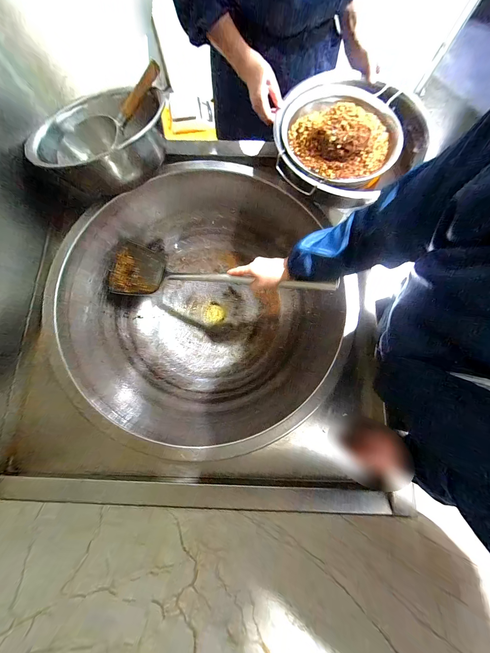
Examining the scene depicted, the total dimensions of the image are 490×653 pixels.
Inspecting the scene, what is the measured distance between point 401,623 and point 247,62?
1036mm

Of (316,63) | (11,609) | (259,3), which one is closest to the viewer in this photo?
(11,609)

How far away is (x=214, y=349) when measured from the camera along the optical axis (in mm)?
740

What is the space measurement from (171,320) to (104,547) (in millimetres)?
557

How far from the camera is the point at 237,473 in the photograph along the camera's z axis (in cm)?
52.1

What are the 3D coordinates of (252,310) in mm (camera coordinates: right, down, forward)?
(26, -57, 766)

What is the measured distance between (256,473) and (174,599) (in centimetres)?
27.1

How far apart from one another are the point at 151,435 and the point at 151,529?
6.33 inches

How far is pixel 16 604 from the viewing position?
0.263 metres

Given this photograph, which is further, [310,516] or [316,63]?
[316,63]

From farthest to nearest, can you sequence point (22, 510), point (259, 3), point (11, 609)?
point (259, 3) > point (22, 510) > point (11, 609)

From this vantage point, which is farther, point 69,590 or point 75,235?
point 75,235

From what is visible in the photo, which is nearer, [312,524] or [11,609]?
[11,609]

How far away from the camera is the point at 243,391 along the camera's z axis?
62.9cm

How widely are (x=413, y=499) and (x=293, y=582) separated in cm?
38.2

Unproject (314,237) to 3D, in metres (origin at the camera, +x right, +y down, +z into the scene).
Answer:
(0.137, -0.175, 0.419)

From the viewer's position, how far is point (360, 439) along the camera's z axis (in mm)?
514

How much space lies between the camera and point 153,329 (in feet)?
2.342

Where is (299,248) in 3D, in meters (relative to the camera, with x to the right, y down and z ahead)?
(0.106, -0.153, 0.415)

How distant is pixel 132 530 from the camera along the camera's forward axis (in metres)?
0.387

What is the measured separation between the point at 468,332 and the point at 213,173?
69.7 centimetres

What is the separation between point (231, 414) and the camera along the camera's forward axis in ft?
1.859

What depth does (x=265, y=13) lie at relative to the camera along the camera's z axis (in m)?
0.498
